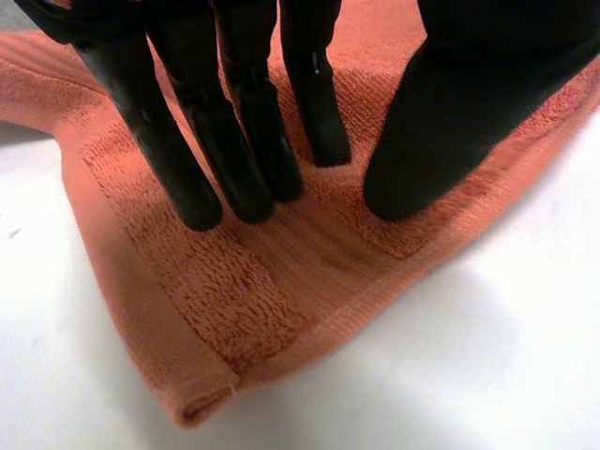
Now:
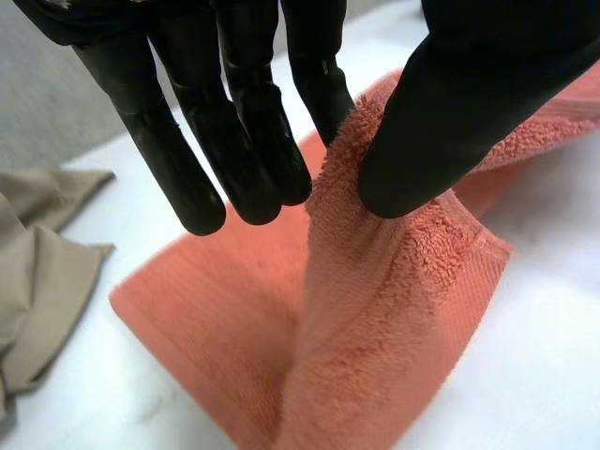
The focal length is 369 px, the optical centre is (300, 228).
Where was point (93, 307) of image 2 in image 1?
out of view
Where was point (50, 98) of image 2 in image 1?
out of view
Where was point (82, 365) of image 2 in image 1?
out of view
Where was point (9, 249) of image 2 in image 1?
out of view
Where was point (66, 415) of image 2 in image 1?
out of view
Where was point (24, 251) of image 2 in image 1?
out of view
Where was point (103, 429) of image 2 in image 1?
out of view
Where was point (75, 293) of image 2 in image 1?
out of view
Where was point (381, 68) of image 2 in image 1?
out of view
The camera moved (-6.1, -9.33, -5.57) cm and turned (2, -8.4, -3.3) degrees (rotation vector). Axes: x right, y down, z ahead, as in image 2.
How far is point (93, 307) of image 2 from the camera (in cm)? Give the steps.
Match in image 1: out of view, so can't triangulate
Depth by eye ≈ 31.6 cm
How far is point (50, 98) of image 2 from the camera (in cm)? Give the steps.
Match in image 1: out of view, so can't triangulate
Depth by eye ≈ 60.2 cm
